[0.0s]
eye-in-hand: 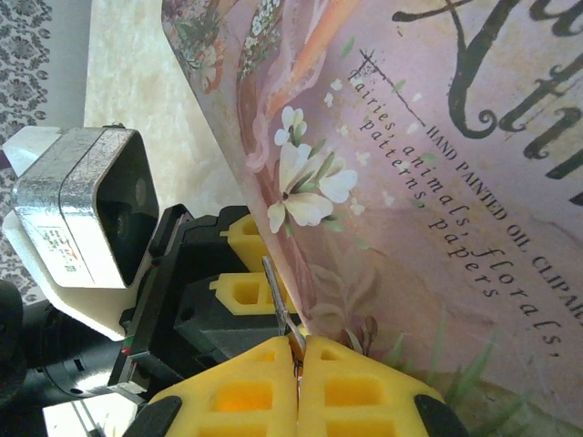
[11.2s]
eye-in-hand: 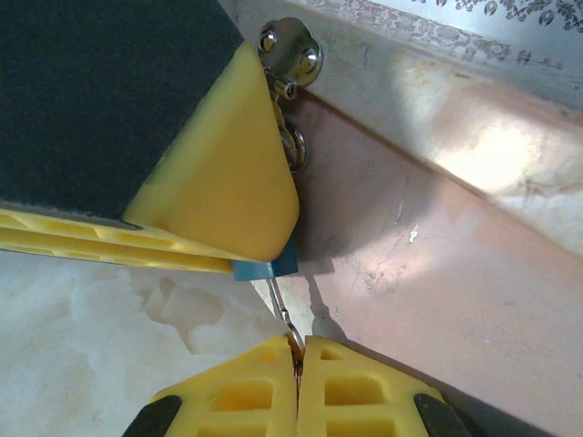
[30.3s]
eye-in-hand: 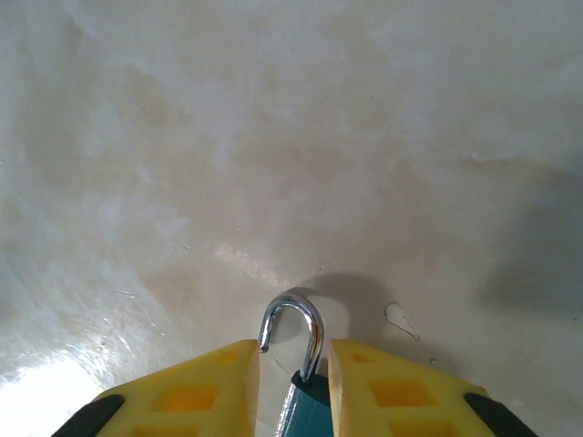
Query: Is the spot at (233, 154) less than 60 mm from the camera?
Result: no
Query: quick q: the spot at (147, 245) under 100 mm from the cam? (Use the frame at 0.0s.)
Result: no
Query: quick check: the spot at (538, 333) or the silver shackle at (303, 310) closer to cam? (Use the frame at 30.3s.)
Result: the spot at (538, 333)
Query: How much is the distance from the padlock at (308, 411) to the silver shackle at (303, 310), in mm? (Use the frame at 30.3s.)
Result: 30 mm
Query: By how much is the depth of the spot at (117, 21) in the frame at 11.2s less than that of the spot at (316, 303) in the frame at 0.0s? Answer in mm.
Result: 48 mm
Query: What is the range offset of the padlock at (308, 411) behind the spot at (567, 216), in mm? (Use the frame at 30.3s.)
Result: 25 mm
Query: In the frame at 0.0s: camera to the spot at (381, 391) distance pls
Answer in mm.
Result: 67 mm
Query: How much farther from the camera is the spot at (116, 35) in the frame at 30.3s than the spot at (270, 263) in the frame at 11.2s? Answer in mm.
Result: 42 mm
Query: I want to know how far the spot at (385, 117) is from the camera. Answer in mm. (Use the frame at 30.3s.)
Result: 91 mm
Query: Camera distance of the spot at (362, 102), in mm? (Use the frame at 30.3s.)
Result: 93 mm
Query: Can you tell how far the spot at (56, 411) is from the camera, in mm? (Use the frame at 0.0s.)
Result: 625 mm
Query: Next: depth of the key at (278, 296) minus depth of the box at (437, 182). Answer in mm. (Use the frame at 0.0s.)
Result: 34 mm
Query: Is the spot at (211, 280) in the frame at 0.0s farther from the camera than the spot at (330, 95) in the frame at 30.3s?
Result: yes
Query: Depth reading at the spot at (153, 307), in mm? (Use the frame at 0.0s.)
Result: 134 mm
